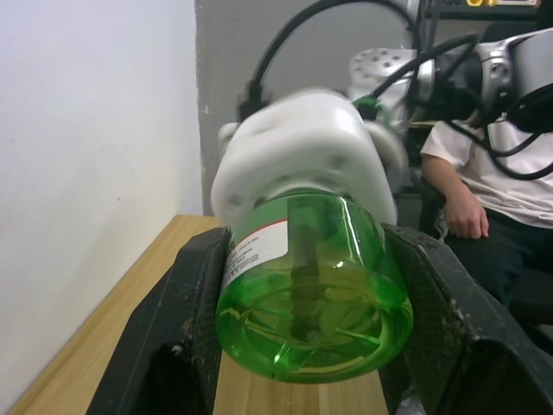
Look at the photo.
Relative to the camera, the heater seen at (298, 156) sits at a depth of 100 mm.
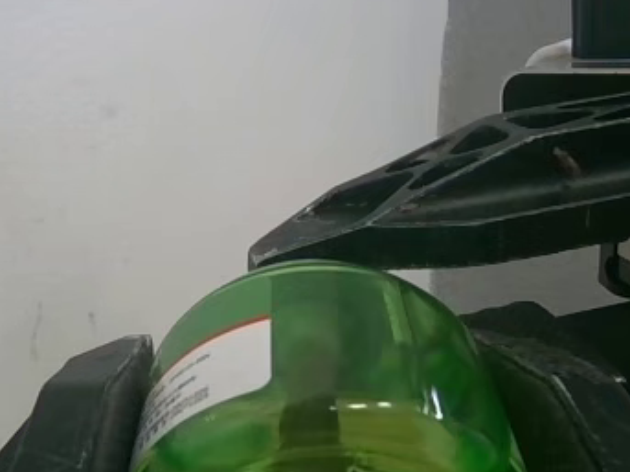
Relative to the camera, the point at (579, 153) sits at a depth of 102 mm.
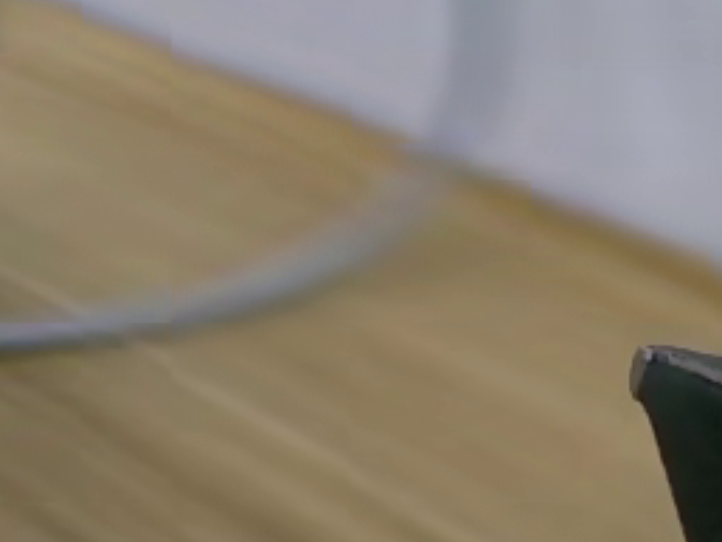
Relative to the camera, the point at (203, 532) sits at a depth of 277 mm.
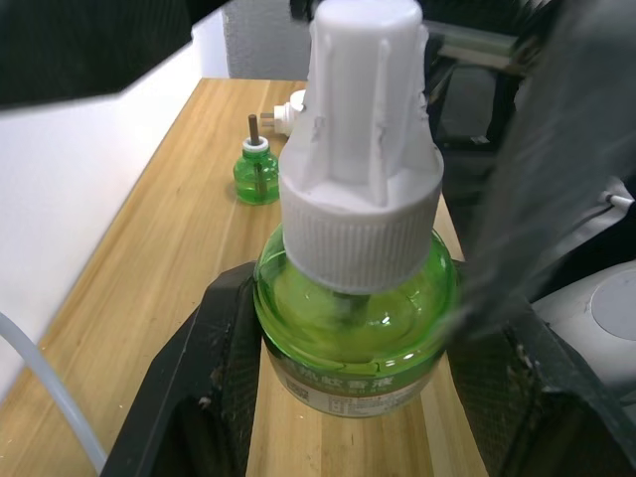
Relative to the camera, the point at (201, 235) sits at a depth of 307 mm.
